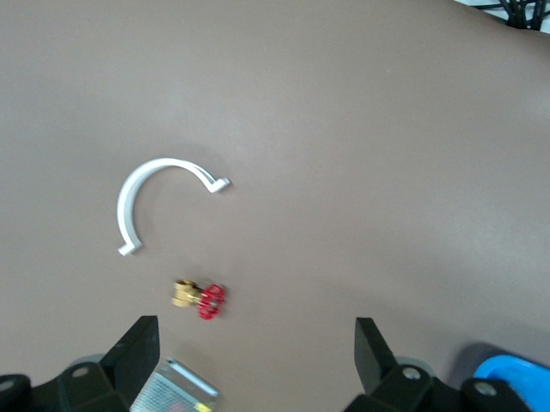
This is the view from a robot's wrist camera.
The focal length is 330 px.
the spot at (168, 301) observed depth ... 526 mm
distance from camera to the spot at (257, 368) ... 512 mm
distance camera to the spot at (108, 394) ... 88 mm
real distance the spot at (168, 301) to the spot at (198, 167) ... 217 mm
